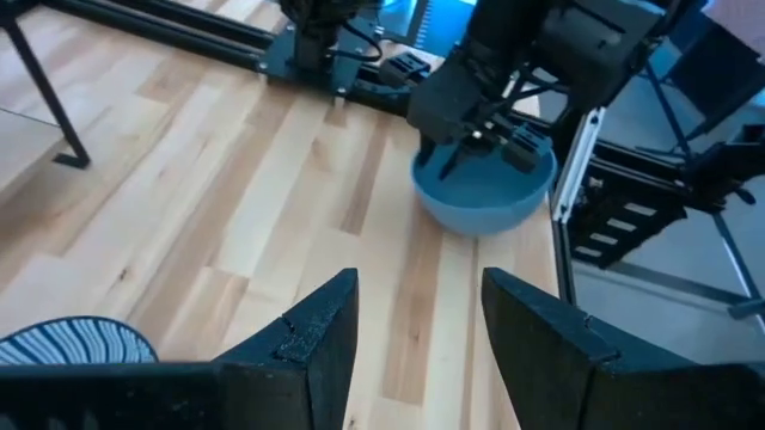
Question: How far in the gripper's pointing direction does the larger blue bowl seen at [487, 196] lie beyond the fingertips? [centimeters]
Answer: about 34.3 cm

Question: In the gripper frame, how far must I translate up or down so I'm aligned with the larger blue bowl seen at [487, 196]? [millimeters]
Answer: 75 mm down

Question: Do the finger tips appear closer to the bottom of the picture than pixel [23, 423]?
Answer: no

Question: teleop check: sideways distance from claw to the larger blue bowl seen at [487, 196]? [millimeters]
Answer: 107 mm right

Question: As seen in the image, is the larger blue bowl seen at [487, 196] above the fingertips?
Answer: yes

